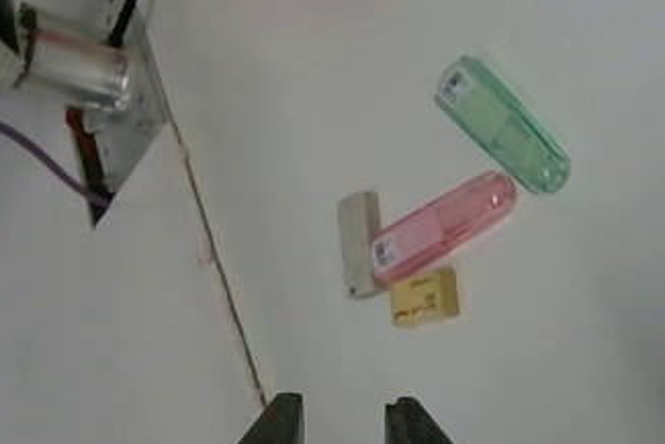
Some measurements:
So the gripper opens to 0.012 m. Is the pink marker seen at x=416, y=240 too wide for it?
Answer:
Yes.
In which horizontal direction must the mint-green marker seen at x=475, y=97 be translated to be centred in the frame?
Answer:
left
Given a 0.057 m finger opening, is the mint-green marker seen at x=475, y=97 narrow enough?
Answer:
Yes.
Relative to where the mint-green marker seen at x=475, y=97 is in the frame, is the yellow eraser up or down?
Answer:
down
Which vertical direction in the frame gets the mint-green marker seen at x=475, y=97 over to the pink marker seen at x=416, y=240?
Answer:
down
